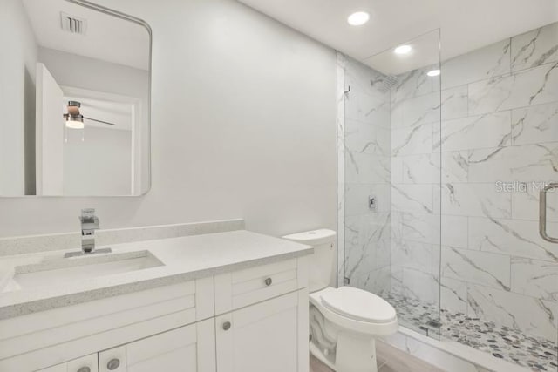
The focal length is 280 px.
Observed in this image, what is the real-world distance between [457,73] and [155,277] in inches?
115

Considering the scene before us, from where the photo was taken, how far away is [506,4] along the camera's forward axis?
6.02ft

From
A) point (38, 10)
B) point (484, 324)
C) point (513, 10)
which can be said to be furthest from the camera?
point (484, 324)

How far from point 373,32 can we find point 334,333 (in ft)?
7.13

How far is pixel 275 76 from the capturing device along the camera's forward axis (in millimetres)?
1957

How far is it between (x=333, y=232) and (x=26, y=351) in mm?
1755

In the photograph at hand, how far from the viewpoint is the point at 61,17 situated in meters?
1.23

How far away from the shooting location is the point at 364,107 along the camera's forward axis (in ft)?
8.38

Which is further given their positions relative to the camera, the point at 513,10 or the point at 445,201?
the point at 445,201

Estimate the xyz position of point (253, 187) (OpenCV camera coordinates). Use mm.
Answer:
(-167, 11, 1834)

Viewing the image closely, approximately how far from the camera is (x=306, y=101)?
216 cm

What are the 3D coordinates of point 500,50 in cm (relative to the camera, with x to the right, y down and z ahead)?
(181, -112, 231)

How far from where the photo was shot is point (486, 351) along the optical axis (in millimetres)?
1926

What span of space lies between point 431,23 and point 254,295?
7.24ft

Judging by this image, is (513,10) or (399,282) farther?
(399,282)

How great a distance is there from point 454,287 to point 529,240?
713mm

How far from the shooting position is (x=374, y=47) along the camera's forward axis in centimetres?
236

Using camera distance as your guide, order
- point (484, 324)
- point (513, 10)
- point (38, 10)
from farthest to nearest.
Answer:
point (484, 324), point (513, 10), point (38, 10)

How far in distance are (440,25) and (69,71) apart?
7.75ft

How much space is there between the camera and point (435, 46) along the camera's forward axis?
2.09 m

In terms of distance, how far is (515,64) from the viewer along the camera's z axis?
7.34ft

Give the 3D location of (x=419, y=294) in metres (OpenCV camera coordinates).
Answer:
(1.29, 1.00, 2.58)

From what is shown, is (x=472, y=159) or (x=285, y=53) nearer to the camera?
(x=285, y=53)
